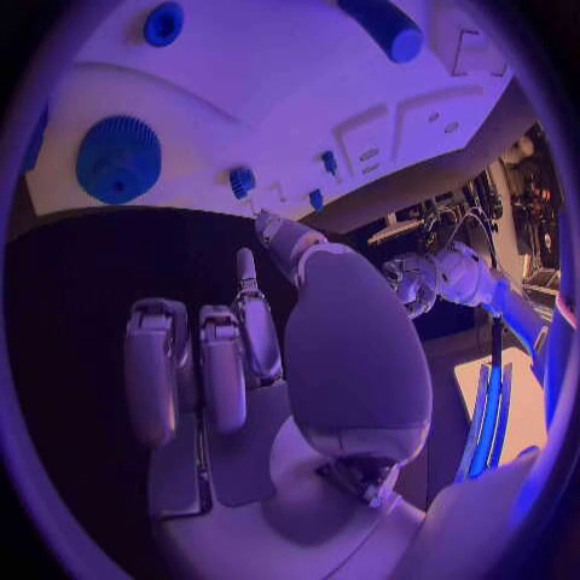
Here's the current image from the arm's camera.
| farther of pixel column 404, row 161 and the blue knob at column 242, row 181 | Pixel column 404, row 161 |
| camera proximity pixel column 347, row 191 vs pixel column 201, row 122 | Pixel column 201, row 122 |
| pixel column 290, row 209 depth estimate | 28.1 cm |
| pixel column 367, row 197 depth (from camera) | 33.0 cm |
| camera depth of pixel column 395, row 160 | 17.8 cm |
